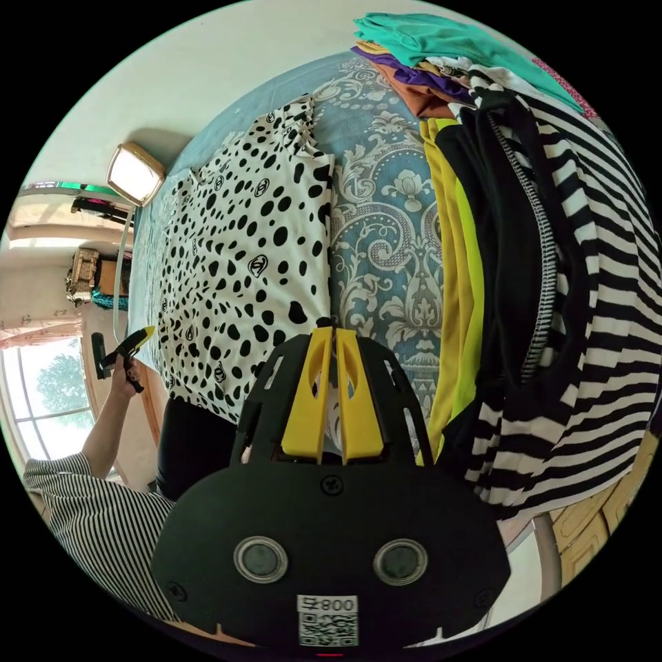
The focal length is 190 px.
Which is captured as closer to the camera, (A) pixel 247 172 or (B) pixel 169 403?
(A) pixel 247 172

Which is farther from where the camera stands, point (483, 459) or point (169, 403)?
point (169, 403)

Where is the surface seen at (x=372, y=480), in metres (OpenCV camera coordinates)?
(0.012, 0.042, 0.046)

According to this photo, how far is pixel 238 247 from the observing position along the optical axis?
1.091 ft

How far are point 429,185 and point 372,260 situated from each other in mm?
132

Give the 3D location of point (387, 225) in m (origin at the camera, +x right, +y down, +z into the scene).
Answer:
(0.073, -0.143, 0.221)

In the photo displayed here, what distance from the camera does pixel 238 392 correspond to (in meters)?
0.327

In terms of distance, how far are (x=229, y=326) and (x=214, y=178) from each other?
1.535ft

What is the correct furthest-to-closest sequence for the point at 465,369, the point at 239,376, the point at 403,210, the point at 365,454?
1. the point at 239,376
2. the point at 403,210
3. the point at 465,369
4. the point at 365,454

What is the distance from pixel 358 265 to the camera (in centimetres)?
23.8

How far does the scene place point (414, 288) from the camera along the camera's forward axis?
214 mm

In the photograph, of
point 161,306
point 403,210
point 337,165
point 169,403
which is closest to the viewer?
point 403,210

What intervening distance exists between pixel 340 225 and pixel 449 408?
27.5cm

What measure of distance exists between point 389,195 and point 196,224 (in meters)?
0.537

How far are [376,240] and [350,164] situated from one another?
142 mm

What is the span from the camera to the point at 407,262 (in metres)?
0.217

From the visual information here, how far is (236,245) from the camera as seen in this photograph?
336 mm

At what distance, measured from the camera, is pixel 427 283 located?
0.208 m

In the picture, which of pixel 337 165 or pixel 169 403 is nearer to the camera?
pixel 337 165

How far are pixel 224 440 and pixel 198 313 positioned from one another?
322mm

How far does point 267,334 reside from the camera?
0.299 m

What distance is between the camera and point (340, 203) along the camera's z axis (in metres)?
0.245

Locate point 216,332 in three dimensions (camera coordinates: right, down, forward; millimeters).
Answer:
(-236, -6, 359)
